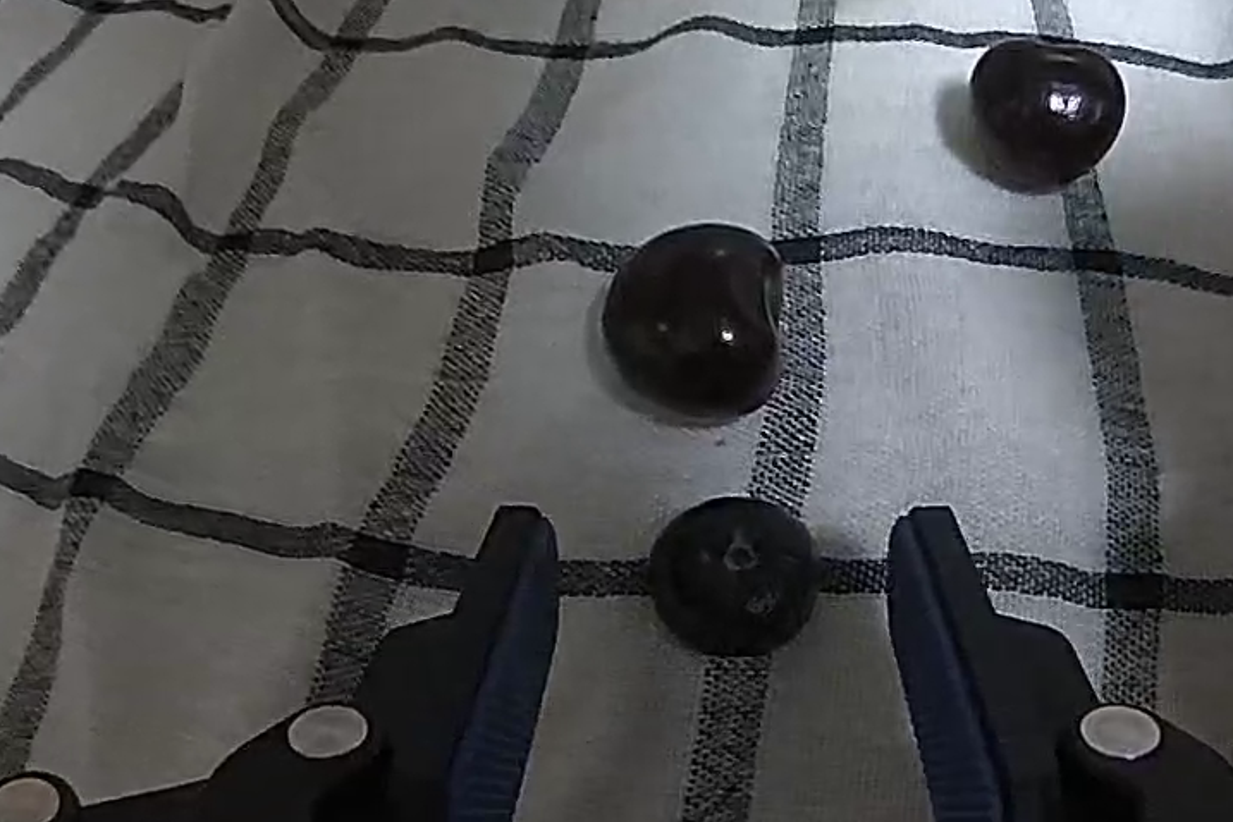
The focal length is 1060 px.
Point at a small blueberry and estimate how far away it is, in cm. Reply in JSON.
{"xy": [735, 576], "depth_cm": 13.1}
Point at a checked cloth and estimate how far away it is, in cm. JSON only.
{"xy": [47, 301], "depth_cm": 17.3}
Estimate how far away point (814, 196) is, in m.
0.19
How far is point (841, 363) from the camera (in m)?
0.17
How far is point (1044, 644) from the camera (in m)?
0.09
